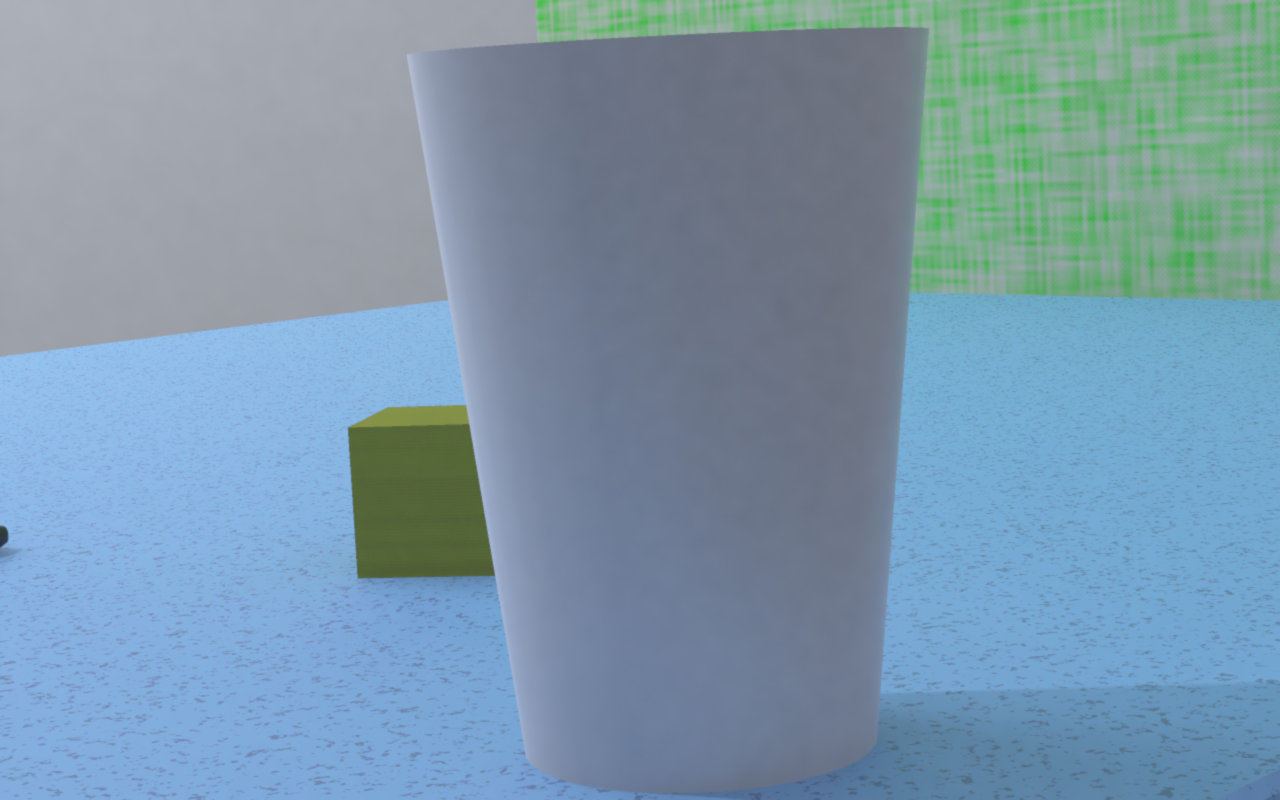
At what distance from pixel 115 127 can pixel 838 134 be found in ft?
9.111

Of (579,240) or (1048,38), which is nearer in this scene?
(579,240)

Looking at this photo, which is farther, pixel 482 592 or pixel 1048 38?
pixel 1048 38

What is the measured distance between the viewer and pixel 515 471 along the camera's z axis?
1.075 feet

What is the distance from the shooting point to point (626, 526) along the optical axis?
31.9 centimetres

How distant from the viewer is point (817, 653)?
0.328 metres

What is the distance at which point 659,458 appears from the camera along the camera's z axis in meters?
0.316

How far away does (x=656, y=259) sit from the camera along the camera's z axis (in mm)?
310

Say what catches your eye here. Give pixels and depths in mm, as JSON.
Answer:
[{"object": "cube", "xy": [417, 495], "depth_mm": 487}]

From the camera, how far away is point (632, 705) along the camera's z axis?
325mm

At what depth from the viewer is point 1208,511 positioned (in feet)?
1.704

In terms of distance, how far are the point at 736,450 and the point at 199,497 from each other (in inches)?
12.61

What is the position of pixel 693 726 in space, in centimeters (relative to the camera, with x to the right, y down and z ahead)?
(0.7, 4.5, 32.4)

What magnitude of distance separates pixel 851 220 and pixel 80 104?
2.784 metres

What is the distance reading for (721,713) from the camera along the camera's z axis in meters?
0.324

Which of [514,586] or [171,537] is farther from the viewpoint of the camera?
[171,537]

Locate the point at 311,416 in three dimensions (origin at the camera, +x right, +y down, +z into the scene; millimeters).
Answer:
(-106, 5, 766)

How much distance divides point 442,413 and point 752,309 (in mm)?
199
